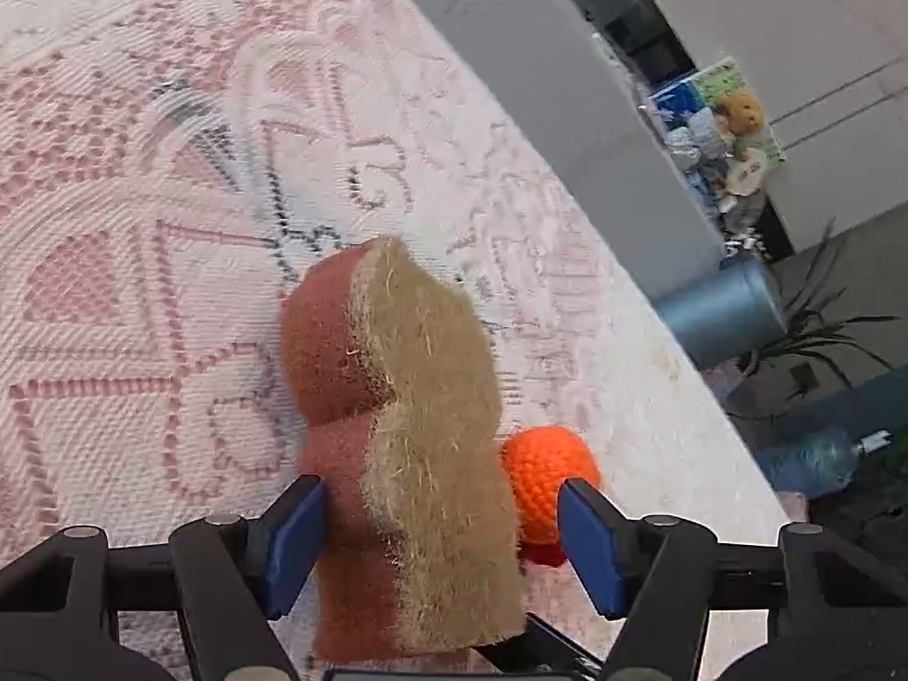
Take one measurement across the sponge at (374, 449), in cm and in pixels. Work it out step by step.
Actual size ≈ 5.0 cm
Endpoints: (300, 458), (494, 435)
Size in pixels = sqrt((494 - 300)^2 + (458 - 435)^2) = 195 px
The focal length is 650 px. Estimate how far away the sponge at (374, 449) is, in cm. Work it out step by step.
Depth = focal length * actual size / size in pixels = 650 * 5.0 / 195 = 16.7 cm
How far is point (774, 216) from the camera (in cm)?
187.1
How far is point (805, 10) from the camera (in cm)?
141.6
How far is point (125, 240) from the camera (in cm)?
16.3
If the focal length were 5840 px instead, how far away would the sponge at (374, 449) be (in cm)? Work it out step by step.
Depth = focal length * actual size / size in pixels = 5840 * 5.0 / 195 = 149.7 cm
